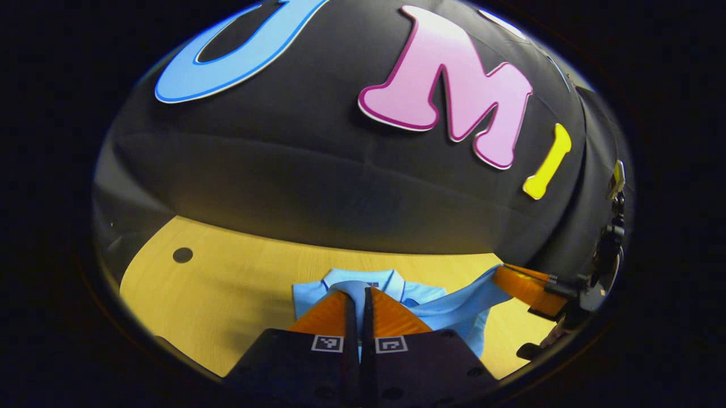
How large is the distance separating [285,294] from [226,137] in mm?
306

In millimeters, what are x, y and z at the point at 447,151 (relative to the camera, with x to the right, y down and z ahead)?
(127, -101, 259)

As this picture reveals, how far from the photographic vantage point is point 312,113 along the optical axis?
193 millimetres

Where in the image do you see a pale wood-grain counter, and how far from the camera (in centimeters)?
(227,294), 20.8 centimeters

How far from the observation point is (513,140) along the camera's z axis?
0.26 meters

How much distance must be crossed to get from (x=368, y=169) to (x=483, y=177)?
0.23 meters

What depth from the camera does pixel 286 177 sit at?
0.26 meters

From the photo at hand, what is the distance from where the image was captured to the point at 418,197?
0.32 meters

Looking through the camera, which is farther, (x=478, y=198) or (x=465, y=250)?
(x=465, y=250)

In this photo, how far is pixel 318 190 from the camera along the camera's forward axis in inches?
11.10

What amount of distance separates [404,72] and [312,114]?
0.14 metres

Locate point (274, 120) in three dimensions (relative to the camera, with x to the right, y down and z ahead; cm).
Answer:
(-11.9, -12.8, 18.9)

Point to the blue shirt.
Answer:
[422,309]

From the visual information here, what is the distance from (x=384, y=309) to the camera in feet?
0.33

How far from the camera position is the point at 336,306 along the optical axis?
0.10m

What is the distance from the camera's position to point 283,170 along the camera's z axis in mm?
245

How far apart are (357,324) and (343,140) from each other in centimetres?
22.8

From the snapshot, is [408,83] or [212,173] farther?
[212,173]
